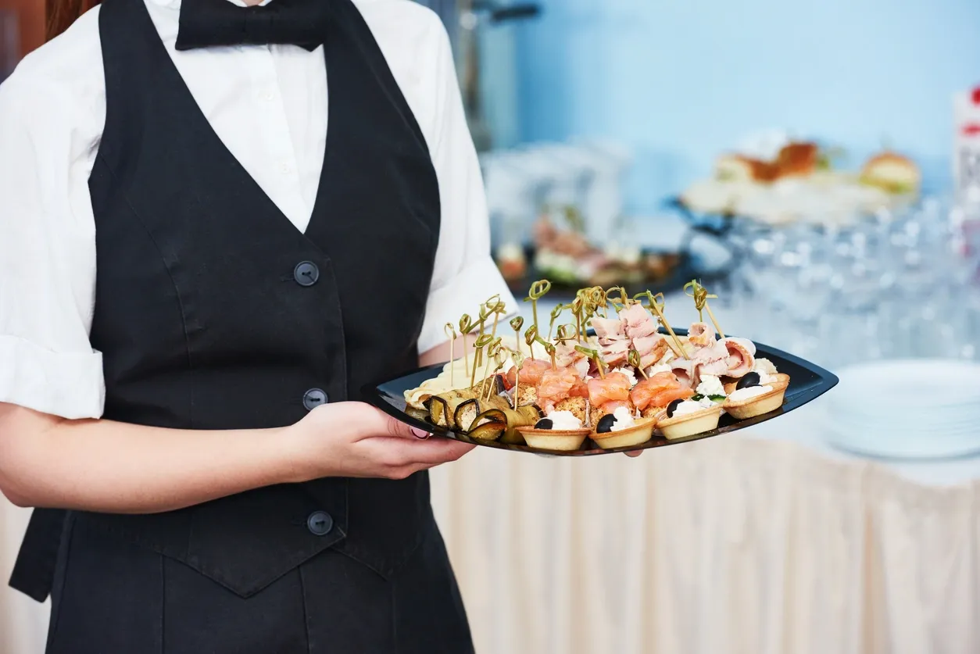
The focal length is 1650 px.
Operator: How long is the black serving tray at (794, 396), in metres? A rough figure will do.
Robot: Taking its longest dimension, the black serving tray at (794, 396) measures about 0.4 m.
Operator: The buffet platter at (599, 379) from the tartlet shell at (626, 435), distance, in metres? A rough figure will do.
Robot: In the real scene, the buffet platter at (599, 379) and the tartlet shell at (626, 435) are separated by 0.1 m, point to point.
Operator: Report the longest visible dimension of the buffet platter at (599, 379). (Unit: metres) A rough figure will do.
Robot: The longest visible dimension of the buffet platter at (599, 379) is 0.4 m.
